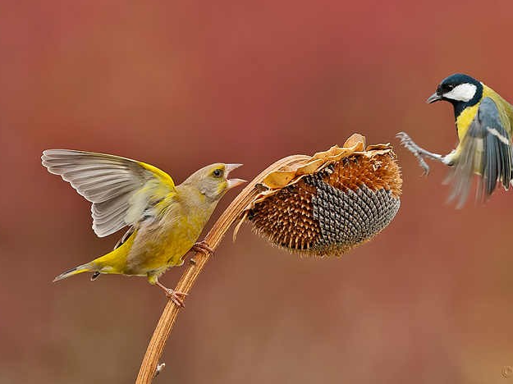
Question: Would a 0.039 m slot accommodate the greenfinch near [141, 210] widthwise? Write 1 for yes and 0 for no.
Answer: 0

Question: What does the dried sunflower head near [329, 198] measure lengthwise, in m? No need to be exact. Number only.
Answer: 0.10

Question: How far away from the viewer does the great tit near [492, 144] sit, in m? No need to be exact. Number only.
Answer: 0.51

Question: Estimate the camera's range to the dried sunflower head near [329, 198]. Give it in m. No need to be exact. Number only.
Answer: 0.41

